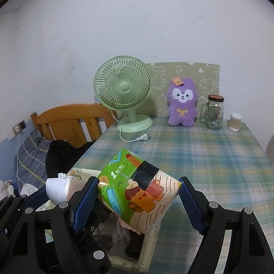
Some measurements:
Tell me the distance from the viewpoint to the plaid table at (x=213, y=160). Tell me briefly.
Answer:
About 34.5 centimetres.
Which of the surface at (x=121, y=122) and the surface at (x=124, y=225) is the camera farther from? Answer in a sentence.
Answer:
The surface at (x=121, y=122) is more distant.
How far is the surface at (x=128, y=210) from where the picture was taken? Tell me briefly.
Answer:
Close to 9.0 centimetres.
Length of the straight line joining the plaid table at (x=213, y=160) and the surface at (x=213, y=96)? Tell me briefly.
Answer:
approx 28.1 centimetres
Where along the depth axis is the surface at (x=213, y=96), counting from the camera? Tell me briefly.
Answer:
Approximately 45.7 centimetres.
